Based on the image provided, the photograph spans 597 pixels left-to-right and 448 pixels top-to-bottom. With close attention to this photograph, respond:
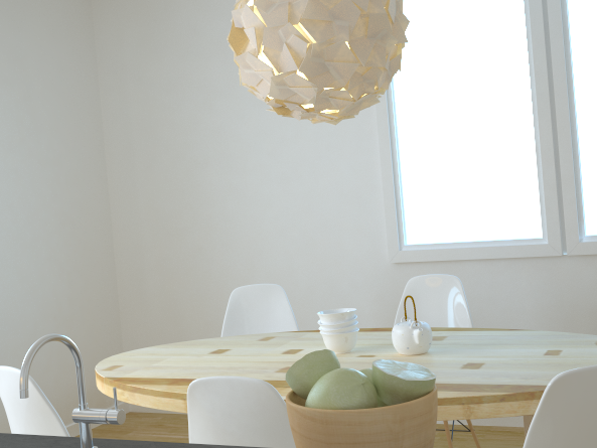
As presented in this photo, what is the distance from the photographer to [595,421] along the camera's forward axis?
6.83 ft

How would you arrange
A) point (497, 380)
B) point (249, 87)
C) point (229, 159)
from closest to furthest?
point (497, 380), point (249, 87), point (229, 159)

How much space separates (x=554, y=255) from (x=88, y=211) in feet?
9.20

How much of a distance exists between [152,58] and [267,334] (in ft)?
7.61

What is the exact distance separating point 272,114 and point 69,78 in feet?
4.27

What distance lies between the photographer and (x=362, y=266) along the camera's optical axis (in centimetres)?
502

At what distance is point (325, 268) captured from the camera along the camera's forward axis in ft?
16.8

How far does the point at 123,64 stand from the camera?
5613mm

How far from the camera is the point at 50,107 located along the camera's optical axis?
5.28 meters

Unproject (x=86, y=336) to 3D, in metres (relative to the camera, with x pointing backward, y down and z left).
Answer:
(-5.46, 0.69, 1.30)

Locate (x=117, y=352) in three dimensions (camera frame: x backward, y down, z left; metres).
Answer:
(-5.72, 0.82, 1.16)

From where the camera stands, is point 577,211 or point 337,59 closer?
point 337,59

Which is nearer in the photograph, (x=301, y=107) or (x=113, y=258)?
(x=301, y=107)

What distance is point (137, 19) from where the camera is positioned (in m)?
5.54

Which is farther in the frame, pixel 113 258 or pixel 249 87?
pixel 113 258

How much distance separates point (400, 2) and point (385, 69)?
0.78 ft

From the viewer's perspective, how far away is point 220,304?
544cm

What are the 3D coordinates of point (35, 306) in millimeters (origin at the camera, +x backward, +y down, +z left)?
(-5077, 468, 1492)

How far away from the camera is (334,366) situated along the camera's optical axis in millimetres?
1218

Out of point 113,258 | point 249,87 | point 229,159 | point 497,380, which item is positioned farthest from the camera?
point 113,258

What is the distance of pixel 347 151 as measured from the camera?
5011 mm

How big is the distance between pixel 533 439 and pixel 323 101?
138 centimetres

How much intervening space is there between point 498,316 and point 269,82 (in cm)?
228
